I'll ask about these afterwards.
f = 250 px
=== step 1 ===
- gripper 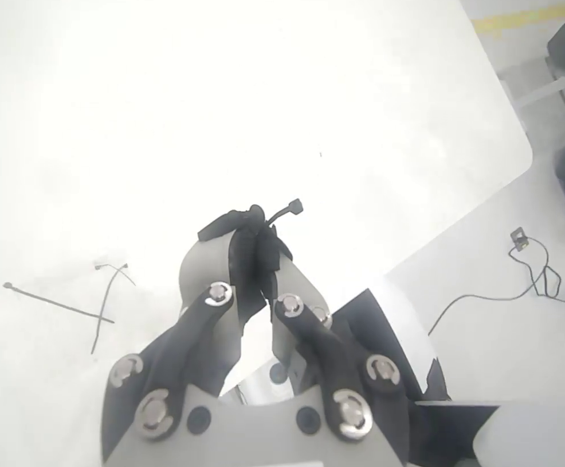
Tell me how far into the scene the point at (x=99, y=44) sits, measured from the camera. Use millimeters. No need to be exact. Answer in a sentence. Along the camera's viewing axis, the point at (x=99, y=44) is 299 mm out.
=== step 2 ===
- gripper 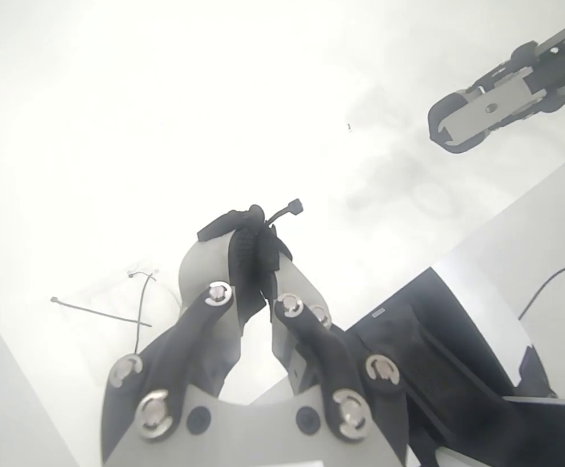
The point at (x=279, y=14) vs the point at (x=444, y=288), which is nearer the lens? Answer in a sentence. When the point at (x=279, y=14) and the point at (x=444, y=288) are compared by distance to the camera, the closer is the point at (x=279, y=14).
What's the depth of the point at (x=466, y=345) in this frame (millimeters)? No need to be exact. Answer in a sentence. The point at (x=466, y=345) appears at a camera distance of 701 mm.
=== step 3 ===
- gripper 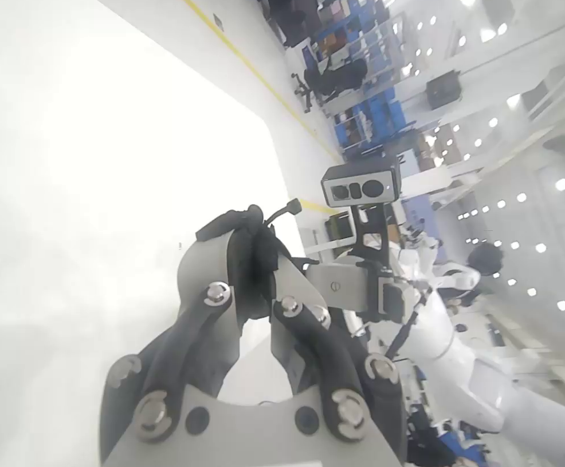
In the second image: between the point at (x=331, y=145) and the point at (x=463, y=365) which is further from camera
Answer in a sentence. Of the pair the point at (x=331, y=145) and the point at (x=463, y=365), the one farther out is the point at (x=463, y=365).
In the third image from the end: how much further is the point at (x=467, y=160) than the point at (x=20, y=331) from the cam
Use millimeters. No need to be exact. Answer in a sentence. Along the optical axis, the point at (x=467, y=160) lies beyond the point at (x=20, y=331) by 312 mm.
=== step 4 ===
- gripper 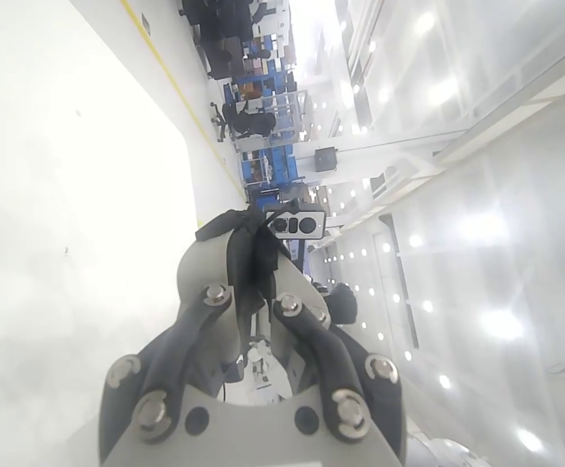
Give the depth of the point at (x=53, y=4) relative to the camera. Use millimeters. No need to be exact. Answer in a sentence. The point at (x=53, y=4) appears at a camera distance of 338 mm.
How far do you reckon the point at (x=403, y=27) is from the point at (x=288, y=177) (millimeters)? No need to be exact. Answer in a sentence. Measured in 3D, the distance from the point at (x=403, y=27) to the point at (x=288, y=177) is 3669 mm.
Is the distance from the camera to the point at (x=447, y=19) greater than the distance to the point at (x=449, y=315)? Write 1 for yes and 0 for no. 0
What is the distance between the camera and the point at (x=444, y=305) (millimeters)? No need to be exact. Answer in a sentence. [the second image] The distance between the lens and the point at (x=444, y=305) is 725 mm.
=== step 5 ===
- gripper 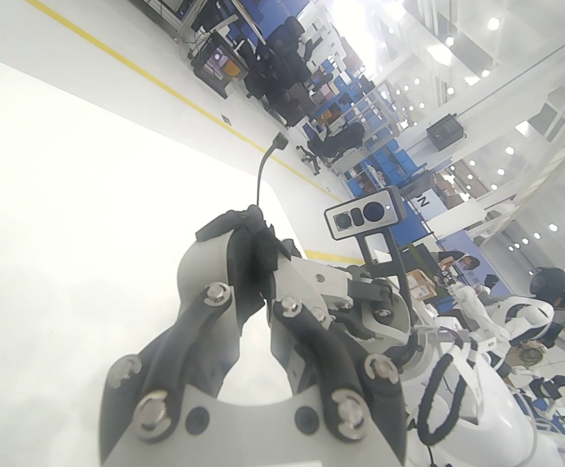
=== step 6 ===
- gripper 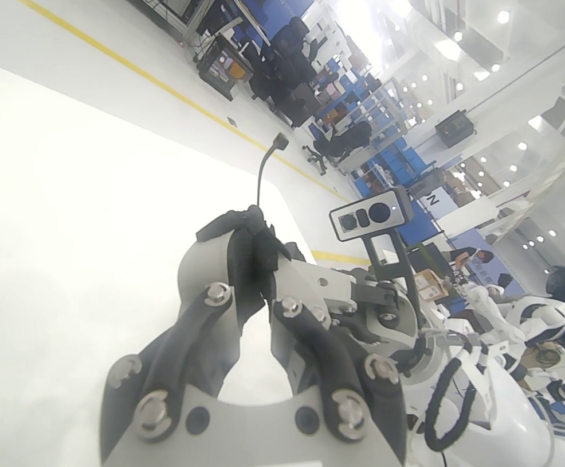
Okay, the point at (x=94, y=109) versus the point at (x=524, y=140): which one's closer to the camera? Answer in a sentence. Between the point at (x=94, y=109) and the point at (x=524, y=140), the one that comes first in depth is the point at (x=94, y=109).
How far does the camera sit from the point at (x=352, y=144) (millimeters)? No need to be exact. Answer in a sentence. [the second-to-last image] The z-distance from the camera to the point at (x=352, y=144) is 4794 mm.
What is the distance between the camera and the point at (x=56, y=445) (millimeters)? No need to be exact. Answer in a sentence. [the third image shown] The point at (x=56, y=445) lies at roughly 195 mm from the camera.
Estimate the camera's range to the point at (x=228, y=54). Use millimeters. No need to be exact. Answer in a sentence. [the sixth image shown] The picture puts the point at (x=228, y=54) at a depth of 2803 mm.
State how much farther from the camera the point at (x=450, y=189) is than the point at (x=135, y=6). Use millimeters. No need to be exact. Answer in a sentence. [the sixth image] The depth of the point at (x=450, y=189) minus the depth of the point at (x=135, y=6) comes out to 4644 mm.
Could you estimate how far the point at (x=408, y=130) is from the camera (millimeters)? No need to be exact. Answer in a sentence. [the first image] Judging by eye, the point at (x=408, y=130) is 490 mm from the camera.
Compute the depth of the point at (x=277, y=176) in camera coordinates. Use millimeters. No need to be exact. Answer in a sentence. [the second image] The point at (x=277, y=176) is at a depth of 331 mm.
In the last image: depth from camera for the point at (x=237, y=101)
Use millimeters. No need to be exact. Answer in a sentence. The range from the camera to the point at (x=237, y=101) is 3345 mm.
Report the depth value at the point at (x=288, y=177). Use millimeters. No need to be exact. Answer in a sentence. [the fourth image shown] The z-distance from the camera to the point at (x=288, y=177) is 6426 mm.
